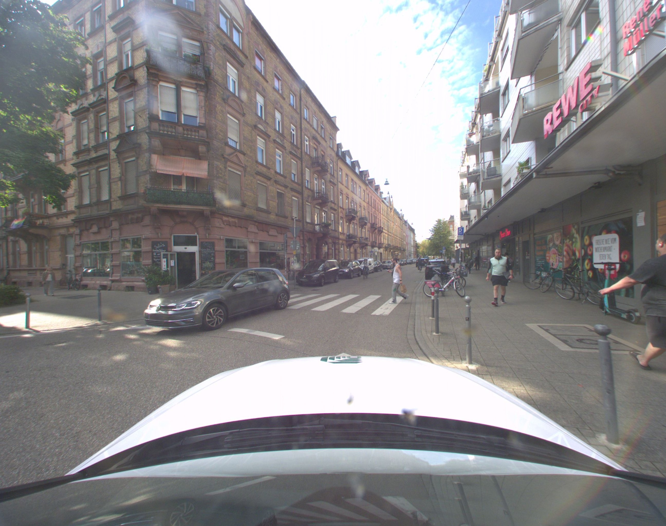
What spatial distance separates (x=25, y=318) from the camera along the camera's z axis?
8.02 meters

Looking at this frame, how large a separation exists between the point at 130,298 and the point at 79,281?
8.79m

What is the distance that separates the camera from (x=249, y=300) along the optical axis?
6917 millimetres

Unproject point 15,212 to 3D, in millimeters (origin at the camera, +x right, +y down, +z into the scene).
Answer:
(-25886, -3906, 20032)

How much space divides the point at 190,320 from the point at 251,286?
179 centimetres

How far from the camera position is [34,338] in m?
5.65

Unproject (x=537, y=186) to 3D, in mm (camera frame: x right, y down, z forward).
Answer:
(6034, -2233, 7511)

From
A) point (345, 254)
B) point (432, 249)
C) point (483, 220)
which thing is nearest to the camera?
point (483, 220)

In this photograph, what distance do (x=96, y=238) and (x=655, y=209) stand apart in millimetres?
23971

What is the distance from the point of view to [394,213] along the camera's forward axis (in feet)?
251

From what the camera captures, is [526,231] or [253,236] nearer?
[526,231]

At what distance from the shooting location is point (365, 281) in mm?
19531

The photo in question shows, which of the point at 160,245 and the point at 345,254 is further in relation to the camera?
the point at 345,254

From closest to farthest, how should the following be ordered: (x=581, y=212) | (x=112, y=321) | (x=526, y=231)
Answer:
(x=112, y=321)
(x=581, y=212)
(x=526, y=231)

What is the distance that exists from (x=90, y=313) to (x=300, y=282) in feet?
32.7

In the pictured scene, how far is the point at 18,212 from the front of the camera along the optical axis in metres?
19.4

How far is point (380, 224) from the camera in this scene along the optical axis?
57973mm

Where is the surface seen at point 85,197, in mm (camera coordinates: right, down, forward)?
(-16171, -4032, 16013)

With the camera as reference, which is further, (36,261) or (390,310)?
(36,261)

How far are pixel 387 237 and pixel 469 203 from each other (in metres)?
42.7

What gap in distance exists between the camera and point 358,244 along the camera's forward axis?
4116 cm

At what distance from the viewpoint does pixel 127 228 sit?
14067mm

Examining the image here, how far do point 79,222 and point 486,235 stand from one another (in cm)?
3077
